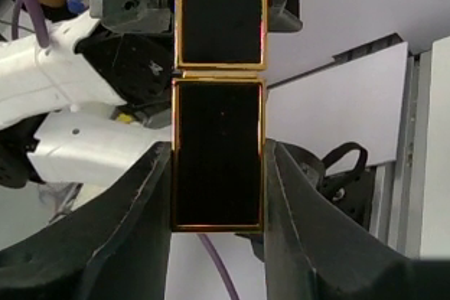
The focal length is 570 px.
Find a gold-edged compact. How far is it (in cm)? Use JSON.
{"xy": [219, 12], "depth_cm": 13.6}
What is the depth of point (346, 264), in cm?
7.2
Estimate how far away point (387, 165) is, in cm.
59.2
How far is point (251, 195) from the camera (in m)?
0.14
